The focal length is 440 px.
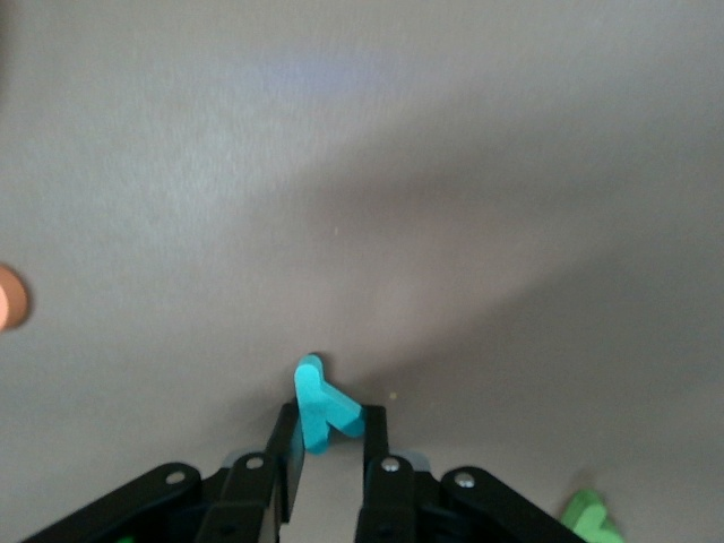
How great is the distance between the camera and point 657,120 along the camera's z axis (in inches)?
5.40

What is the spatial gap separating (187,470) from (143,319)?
6.5cm

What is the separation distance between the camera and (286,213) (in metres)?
0.15

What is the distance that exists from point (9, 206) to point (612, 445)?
233 millimetres

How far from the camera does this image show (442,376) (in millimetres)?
158

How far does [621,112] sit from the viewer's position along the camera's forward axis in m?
0.14

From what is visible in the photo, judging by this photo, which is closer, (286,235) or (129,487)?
(129,487)

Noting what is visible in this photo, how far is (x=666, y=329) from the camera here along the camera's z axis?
15.1 centimetres

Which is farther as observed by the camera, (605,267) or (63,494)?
(63,494)

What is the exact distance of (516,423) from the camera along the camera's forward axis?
161 mm

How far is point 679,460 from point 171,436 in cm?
19.2

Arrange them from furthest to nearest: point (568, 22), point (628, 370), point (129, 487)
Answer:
point (628, 370) > point (568, 22) > point (129, 487)

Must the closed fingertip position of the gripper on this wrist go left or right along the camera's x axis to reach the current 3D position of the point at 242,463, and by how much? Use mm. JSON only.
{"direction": "left", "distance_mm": 22}

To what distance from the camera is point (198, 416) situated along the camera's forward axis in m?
0.17

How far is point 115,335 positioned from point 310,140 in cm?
10.0

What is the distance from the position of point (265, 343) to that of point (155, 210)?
2.34 inches

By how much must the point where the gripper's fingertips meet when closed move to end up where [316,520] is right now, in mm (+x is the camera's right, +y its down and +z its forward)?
(-9, 39, 9)

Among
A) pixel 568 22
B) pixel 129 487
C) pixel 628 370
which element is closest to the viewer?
pixel 129 487

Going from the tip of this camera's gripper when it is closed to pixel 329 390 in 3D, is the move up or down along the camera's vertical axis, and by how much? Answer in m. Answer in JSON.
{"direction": "up", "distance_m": 0.019}

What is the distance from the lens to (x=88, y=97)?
143mm

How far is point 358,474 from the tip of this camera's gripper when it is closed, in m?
0.02

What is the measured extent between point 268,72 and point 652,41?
11.9 centimetres

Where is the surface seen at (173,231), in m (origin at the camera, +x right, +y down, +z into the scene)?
(-0.066, -0.014, 0.150)

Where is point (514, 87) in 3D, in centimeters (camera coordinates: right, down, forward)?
(4.7, -5.8, 13.7)

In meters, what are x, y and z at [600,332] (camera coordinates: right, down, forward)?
(0.082, 0.021, 0.152)

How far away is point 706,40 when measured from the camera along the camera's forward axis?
0.13 meters

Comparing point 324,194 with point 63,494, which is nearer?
point 324,194
